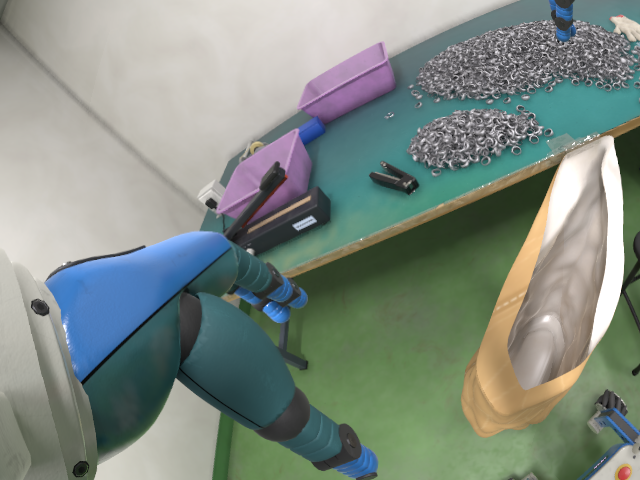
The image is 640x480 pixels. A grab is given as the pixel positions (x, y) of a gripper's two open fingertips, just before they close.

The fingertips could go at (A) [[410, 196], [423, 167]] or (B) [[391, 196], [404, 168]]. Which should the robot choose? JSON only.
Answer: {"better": "B", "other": "off_balance"}

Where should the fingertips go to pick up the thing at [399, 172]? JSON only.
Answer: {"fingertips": [[384, 192], [406, 170]]}

